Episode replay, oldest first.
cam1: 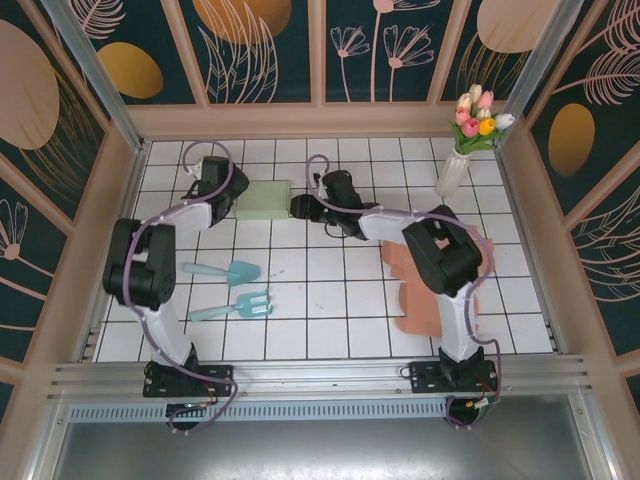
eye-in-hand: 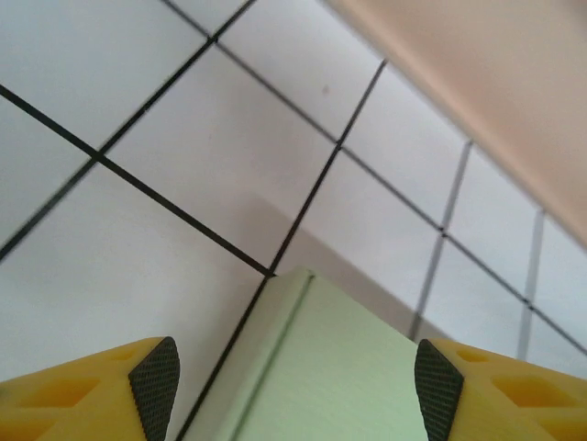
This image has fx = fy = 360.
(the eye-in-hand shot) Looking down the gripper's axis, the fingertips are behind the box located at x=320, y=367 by 3.5 cm.
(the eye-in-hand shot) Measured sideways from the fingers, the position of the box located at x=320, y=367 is 1.0 cm right.
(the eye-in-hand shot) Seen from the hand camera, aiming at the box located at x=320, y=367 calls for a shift down.
